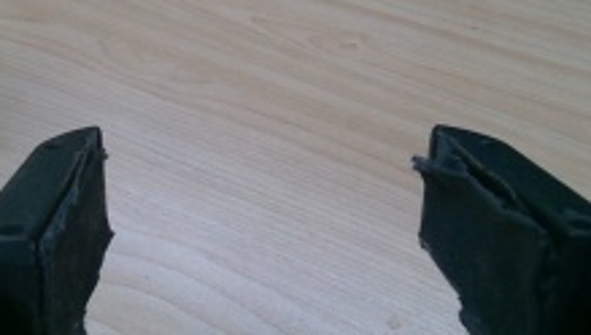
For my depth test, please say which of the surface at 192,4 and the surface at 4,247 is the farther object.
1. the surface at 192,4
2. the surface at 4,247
1.
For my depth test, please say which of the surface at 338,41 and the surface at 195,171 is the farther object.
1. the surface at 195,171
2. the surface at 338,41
2.
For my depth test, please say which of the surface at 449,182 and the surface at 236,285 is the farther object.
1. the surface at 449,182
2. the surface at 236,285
2.
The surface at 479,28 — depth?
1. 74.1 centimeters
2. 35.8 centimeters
2.
